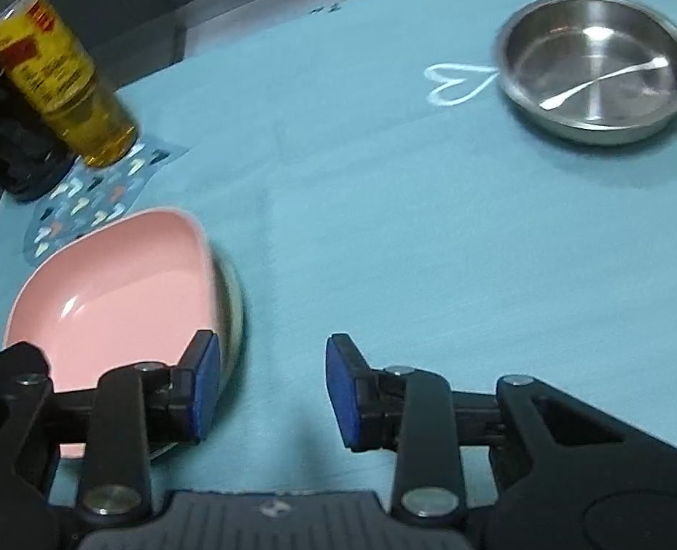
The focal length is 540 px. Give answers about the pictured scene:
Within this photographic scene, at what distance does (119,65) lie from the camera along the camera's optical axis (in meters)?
0.964

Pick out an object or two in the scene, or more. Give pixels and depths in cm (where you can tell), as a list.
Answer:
- stainless steel bowl (598, 69): 27.2 cm
- pale green plate (232, 320)

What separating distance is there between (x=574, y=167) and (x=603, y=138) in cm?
2.1

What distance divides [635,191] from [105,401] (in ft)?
0.791

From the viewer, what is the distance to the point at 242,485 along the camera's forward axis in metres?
0.217

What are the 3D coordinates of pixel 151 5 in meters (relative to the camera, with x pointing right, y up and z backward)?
(-0.457, 0.668, -1.170)

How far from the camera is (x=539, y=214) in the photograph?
241 mm

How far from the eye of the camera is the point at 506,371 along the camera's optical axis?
211 mm

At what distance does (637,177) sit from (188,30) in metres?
1.440

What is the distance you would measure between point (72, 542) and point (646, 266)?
9.14 inches

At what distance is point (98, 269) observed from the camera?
0.288 meters

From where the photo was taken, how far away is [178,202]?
1.049ft

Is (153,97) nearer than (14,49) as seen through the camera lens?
No

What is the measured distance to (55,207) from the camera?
0.361 m

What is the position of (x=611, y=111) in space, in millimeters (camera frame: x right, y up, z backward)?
(149, 82, -255)

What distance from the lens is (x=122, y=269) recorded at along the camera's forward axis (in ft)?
0.943

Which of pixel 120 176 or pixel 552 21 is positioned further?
pixel 120 176

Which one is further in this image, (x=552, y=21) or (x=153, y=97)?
(x=153, y=97)
